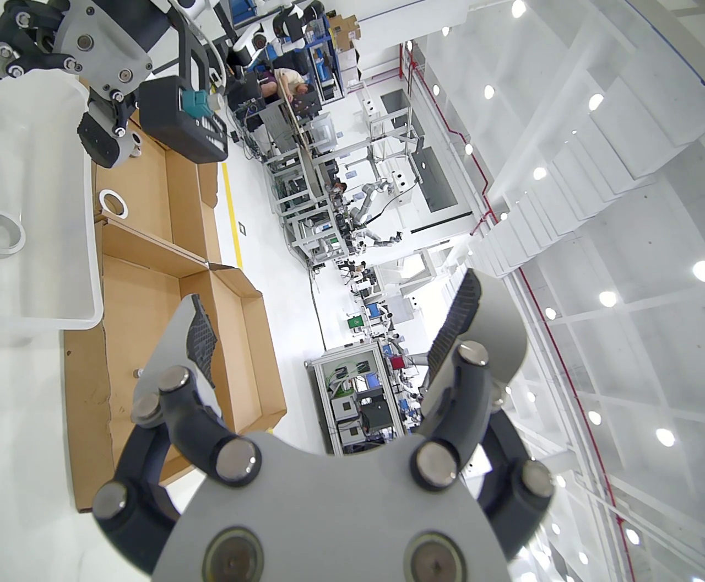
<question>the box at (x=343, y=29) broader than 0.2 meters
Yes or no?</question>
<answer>Yes</answer>
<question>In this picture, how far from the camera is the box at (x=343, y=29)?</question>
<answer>Depth: 3.47 meters.</answer>
